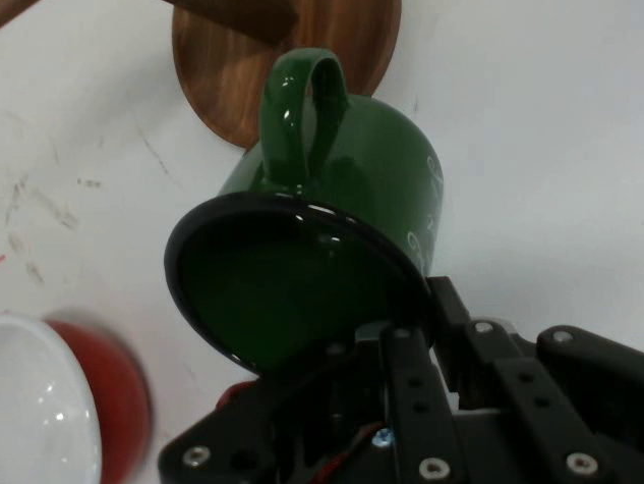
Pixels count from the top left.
Out of the surface at (523, 234) and the surface at (152, 27), which one is the farther away?
the surface at (152, 27)
What's the depth of the surface at (452, 246) in this frame? (Unit: metres)
about 0.309 m
Now determine: the surface at (218, 320) or the surface at (452, 146), which is farther from the camera?
the surface at (452, 146)
